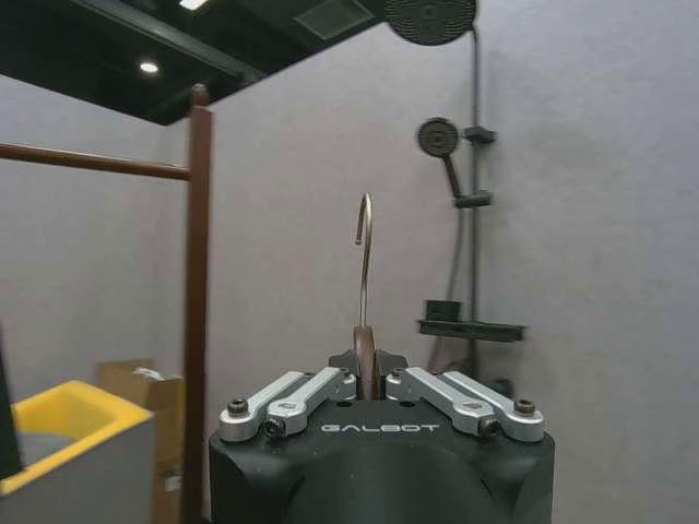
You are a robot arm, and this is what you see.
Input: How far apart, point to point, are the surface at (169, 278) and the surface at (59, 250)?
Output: 1.7 feet
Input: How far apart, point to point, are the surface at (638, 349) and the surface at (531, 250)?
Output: 1.0 feet
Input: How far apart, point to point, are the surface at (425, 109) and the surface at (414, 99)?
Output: 0.2 feet
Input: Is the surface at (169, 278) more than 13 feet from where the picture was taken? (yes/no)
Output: no
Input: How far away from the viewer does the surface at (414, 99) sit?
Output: 4.2 feet
